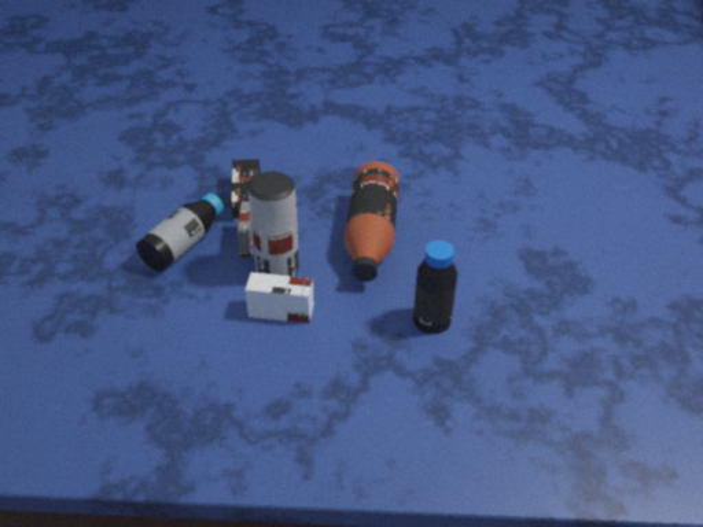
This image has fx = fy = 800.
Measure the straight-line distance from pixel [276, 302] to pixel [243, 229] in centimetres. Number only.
12.0

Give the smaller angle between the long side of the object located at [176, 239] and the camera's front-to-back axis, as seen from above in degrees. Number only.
32

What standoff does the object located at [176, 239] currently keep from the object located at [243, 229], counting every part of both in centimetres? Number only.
2.9

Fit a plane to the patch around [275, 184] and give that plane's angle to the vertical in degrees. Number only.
90

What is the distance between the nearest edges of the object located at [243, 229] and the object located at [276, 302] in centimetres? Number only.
7.4

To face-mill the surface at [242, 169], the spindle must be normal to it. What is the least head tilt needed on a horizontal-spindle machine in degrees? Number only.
90

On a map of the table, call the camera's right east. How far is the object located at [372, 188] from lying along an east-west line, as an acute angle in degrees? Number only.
84

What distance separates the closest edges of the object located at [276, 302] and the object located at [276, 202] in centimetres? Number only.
2.9

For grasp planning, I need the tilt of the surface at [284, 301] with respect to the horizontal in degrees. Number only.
89

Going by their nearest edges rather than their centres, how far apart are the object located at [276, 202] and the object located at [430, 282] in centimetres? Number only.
15.4

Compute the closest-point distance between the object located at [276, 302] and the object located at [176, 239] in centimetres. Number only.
11.2

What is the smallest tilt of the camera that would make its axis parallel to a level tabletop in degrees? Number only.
43

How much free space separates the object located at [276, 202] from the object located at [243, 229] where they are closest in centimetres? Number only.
1.3

